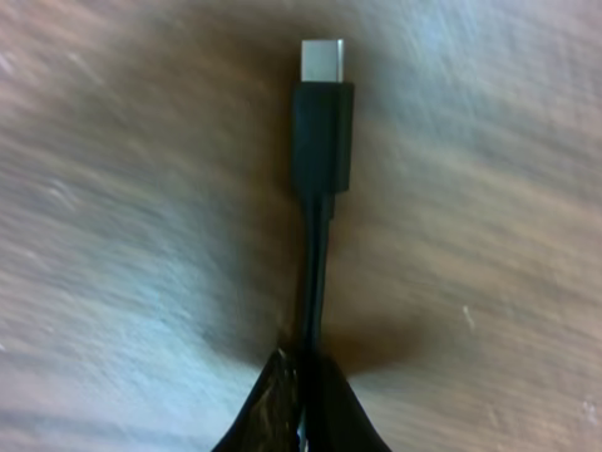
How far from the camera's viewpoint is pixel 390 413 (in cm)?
10.1

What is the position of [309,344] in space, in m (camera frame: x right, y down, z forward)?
(0.002, 0.027, 0.093)

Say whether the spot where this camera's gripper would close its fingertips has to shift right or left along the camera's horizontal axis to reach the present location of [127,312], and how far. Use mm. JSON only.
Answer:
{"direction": "left", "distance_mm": 42}

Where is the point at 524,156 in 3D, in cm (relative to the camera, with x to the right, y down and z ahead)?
(4.5, -1.4, 8.1)

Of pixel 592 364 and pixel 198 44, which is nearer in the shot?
pixel 198 44

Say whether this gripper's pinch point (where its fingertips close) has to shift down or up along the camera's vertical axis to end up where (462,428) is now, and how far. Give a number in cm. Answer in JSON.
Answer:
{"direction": "down", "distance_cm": 1.7}

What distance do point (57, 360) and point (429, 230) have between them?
91 mm

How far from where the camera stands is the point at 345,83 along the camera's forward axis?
74 mm

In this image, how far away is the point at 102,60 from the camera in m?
0.076

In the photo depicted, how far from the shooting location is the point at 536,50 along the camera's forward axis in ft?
0.244

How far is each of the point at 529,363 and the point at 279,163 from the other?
77mm

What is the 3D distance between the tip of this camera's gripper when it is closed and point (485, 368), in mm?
42

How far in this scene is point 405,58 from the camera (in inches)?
2.96

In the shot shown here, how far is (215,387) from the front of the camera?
9.9 centimetres

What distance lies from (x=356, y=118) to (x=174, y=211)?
1.63 inches

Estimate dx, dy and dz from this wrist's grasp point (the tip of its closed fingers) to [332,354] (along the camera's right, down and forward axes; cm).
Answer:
(0.5, -0.4, 0.1)

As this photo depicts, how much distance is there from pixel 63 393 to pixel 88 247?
0.040m

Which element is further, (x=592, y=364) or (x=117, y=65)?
(x=592, y=364)

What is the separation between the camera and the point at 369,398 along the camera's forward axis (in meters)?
0.100

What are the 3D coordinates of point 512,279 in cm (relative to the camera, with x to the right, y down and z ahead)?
(4.7, 1.2, 8.9)

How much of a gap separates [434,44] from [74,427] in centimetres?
12.1

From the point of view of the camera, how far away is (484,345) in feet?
0.311

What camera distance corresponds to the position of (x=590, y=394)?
0.100 meters

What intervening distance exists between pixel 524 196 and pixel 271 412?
65mm

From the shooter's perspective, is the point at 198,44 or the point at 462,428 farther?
the point at 462,428
